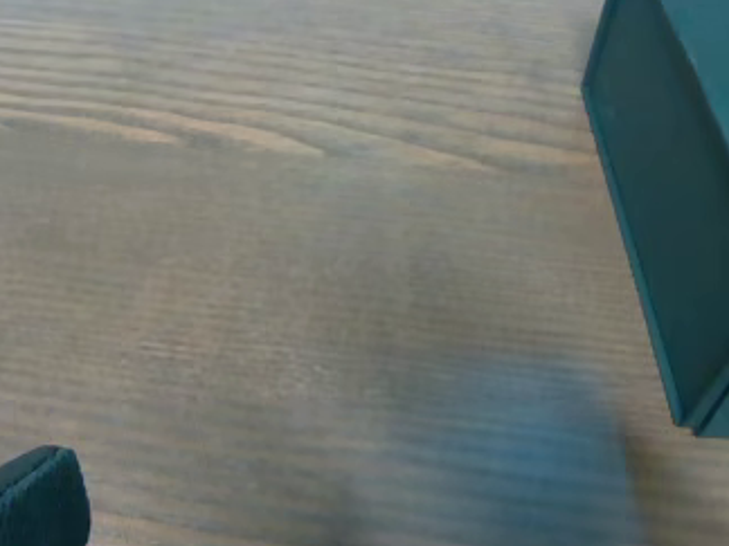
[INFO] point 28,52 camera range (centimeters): 35.6
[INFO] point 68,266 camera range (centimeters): 27.7
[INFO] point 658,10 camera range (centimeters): 25.1
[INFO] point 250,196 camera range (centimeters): 30.0
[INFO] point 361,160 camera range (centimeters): 31.4
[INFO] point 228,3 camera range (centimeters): 38.7
